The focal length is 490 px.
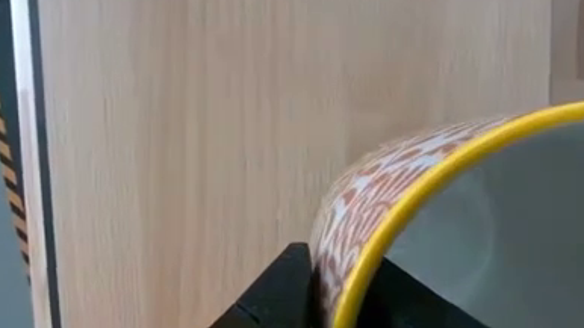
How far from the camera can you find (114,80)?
0.200 m

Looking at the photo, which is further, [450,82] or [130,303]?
[130,303]

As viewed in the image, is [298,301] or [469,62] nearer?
[298,301]

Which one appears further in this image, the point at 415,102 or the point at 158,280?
the point at 158,280

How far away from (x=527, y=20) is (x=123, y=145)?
0.160 m

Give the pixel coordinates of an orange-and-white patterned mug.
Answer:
(513,209)

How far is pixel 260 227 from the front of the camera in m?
0.193

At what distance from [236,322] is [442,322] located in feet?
0.096

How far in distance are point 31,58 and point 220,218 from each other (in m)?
0.113

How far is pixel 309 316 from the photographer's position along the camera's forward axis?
8.8cm

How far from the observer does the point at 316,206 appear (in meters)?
0.188

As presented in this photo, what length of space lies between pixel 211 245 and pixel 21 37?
13.7 cm

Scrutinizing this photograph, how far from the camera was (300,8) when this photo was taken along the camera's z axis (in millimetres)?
187

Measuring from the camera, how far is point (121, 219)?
20.4cm

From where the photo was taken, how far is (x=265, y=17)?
0.189 metres

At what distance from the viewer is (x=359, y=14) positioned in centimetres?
18.3

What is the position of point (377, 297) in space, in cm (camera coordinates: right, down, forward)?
(1.4, 2.2, 8.1)

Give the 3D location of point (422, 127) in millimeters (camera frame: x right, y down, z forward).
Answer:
(48, -13, 180)
